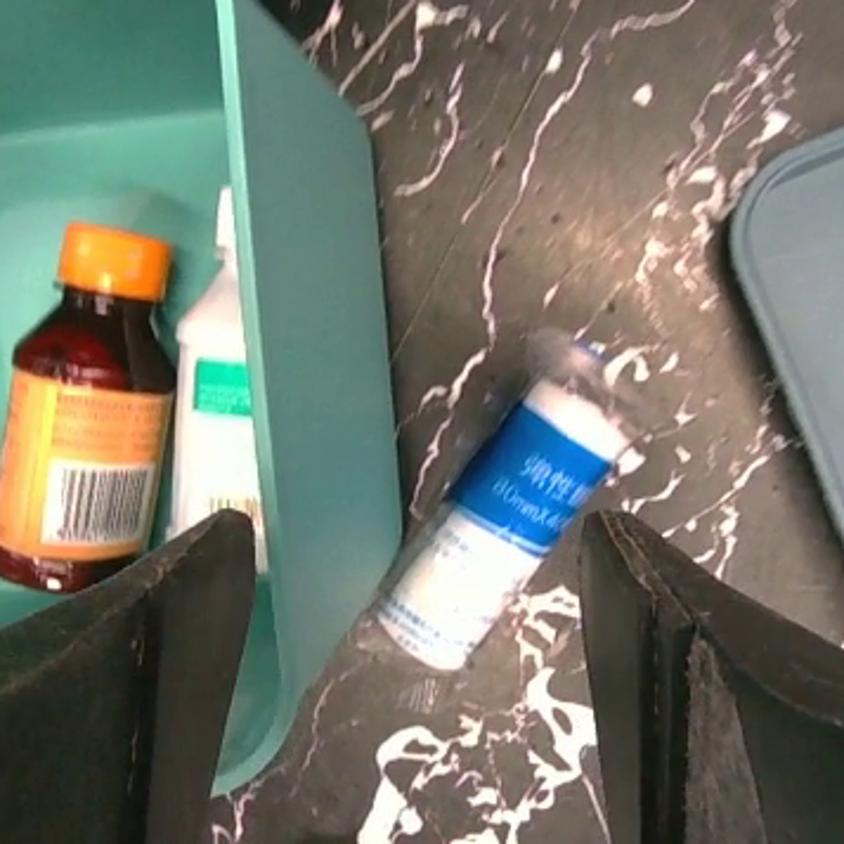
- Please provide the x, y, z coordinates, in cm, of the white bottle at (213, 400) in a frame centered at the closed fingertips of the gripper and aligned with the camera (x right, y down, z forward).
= (-5.6, -2.2, 8.8)
